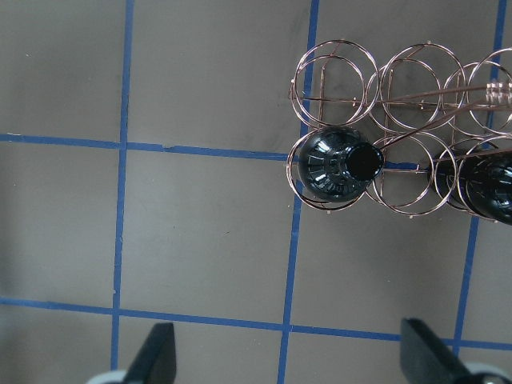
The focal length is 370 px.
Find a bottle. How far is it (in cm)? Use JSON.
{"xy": [338, 162], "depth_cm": 25.9}
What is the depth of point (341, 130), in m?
0.331
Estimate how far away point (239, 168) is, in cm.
50.0
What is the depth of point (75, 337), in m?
0.537
